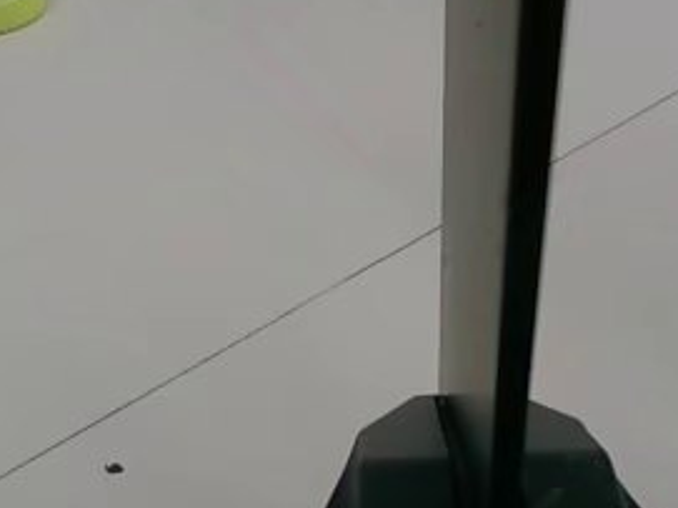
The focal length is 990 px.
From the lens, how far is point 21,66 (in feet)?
1.258

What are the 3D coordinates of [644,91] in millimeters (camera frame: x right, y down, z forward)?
(96, -51, 311)

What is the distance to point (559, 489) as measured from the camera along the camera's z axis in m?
0.069

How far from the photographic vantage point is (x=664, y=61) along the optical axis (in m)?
0.326

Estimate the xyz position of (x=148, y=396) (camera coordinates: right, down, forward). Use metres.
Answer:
(-0.044, 0.033, 0.228)

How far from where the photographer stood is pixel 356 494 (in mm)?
70

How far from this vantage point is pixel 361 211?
10.85 inches

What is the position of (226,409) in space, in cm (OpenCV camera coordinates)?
(-2.6, 3.5, 22.2)

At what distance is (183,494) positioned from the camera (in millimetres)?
203

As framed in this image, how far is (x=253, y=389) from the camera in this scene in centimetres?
22.6

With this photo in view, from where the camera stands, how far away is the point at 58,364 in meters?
0.241

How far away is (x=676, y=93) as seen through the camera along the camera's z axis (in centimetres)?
30.8

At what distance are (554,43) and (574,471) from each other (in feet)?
0.102
